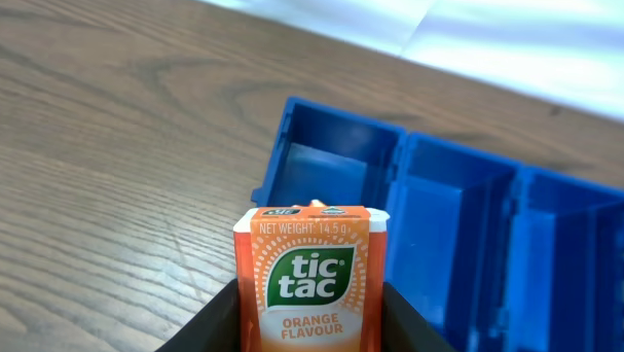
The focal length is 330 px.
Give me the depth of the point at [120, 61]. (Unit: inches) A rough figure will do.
Somewhere near 13 inches.
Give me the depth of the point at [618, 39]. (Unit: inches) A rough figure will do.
Somewhere near 11 inches.
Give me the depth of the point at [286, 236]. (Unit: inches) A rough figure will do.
Somewhere near 3 inches.
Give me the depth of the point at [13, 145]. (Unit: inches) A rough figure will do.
Somewhere near 12 inches.
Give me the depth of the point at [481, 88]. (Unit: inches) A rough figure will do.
Somewhere near 15 inches.
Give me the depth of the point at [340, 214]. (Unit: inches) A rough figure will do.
Somewhere near 3 inches.
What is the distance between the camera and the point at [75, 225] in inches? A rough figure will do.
That's 12 inches.
